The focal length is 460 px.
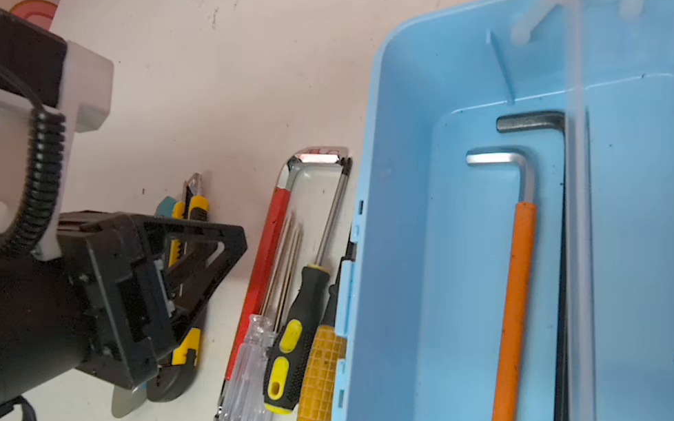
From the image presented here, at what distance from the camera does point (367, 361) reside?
203 millimetres

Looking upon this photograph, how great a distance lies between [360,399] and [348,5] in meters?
0.289

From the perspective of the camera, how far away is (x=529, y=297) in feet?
0.745

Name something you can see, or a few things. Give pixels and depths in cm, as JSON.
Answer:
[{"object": "orange hex key", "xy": [508, 356], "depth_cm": 21.5}, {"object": "tool kit", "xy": [429, 306], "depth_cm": 25.6}, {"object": "black hex key", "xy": [530, 122], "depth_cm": 25.2}]

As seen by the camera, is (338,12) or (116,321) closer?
(116,321)

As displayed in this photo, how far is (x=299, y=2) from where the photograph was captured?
410 mm

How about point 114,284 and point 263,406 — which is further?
point 263,406

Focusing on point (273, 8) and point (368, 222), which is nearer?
point (368, 222)

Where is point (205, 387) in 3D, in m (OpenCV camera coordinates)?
(-0.090, 0.117, 0.326)

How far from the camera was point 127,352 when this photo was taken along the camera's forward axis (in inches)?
8.05

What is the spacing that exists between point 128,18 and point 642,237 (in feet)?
1.798

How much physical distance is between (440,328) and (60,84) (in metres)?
0.208

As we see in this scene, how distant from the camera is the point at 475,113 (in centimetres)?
27.9

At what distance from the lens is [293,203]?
0.339m

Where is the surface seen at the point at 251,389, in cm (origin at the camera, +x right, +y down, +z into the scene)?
(-5.3, 10.7, 29.1)

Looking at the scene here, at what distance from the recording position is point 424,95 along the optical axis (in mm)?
268

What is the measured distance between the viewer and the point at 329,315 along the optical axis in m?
0.274

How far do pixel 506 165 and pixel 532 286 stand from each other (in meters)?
0.068
